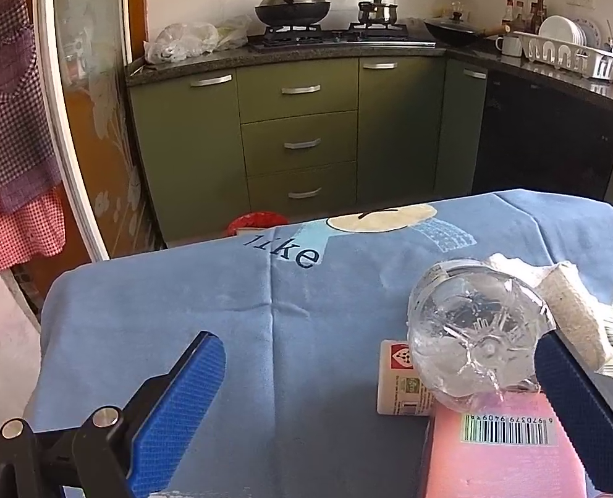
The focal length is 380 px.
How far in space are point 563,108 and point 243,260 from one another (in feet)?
3.59

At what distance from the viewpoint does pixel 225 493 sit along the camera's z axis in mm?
186

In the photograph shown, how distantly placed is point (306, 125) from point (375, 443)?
54.37 inches

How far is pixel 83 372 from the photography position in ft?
0.83

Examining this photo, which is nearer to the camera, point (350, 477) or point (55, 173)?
point (350, 477)

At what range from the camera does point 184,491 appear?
186 millimetres

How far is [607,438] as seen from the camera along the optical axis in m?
0.06

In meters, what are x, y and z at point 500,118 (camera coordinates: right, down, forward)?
(0.704, -0.487, 1.207)

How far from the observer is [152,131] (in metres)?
1.31

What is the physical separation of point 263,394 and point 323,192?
1.43m

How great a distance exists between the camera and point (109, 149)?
1041mm

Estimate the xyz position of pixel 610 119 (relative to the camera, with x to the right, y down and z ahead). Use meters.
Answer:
(0.819, -0.356, 0.742)

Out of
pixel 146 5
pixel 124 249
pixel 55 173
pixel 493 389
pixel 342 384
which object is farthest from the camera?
pixel 146 5

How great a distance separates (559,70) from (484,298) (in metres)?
1.38

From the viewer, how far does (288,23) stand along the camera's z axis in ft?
4.53

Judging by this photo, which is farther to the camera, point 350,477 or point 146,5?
point 146,5

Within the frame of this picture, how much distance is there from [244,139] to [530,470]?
1.44m

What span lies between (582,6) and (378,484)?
186.4cm

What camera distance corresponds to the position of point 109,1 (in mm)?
963

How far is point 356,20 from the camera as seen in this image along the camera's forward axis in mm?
1635

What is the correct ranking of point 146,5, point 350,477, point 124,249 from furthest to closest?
point 146,5 > point 124,249 > point 350,477

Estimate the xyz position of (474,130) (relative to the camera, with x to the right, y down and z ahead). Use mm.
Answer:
(668, -485, 1370)

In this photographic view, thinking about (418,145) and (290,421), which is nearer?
(290,421)
